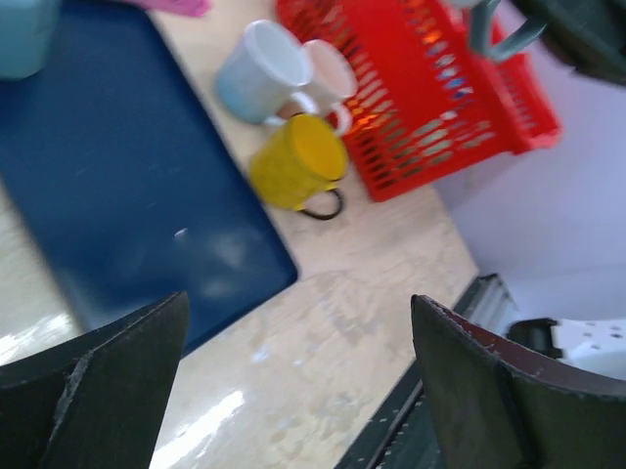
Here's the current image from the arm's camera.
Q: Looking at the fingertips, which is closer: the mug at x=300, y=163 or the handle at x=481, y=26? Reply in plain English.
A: Relative to the fingertips, the closer of the mug at x=300, y=163 and the handle at x=481, y=26 is the handle.
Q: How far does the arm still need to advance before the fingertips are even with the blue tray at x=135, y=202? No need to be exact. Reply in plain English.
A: Only counting the approach direction, the blue tray at x=135, y=202 is forward of the fingertip plane by 18 centimeters.
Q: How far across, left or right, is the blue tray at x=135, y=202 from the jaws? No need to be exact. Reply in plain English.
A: Centering the tool tip on the blue tray at x=135, y=202 calls for a sideways translation of 16 centimeters left.
